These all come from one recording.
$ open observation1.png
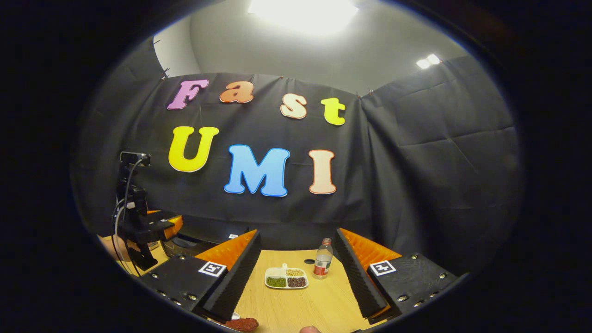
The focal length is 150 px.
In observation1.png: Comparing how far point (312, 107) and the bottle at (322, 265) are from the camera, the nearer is the bottle at (322, 265).
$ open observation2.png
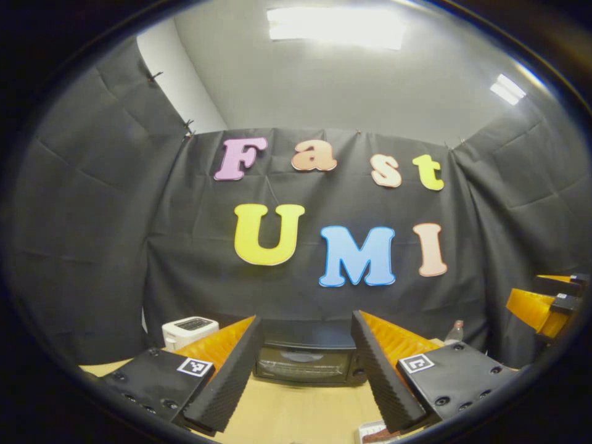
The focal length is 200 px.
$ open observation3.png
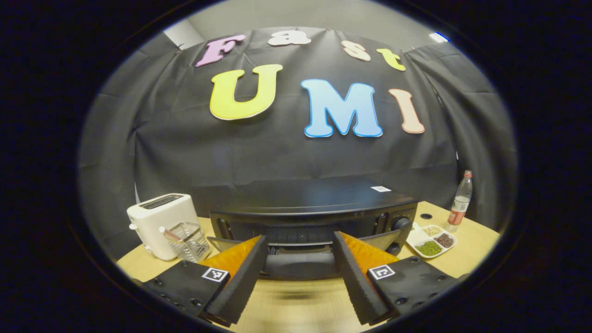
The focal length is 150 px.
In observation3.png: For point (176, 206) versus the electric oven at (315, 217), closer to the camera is the electric oven at (315, 217).
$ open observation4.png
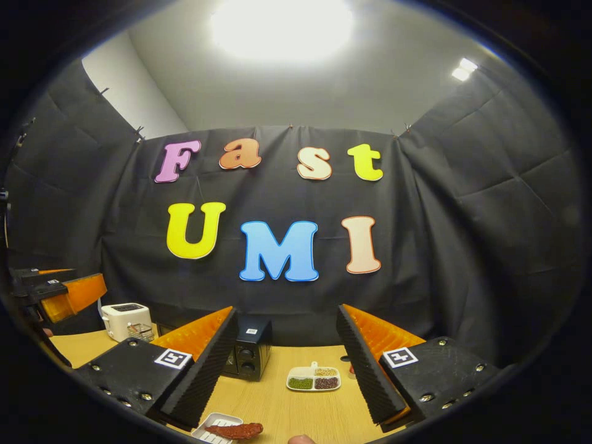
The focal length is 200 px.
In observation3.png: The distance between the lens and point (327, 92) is 55.8 centimeters.
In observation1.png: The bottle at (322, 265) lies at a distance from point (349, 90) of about 152.1 centimeters.
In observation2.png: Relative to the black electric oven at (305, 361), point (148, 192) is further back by 43.3 centimeters.
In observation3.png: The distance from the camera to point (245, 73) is 53.1 centimeters.
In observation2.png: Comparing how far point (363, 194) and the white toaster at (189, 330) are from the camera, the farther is point (363, 194).
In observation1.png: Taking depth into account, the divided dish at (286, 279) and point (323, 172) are 66.9 centimeters apart.
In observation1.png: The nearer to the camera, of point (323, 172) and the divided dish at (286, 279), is the divided dish at (286, 279).
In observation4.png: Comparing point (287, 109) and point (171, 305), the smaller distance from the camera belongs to point (171, 305).
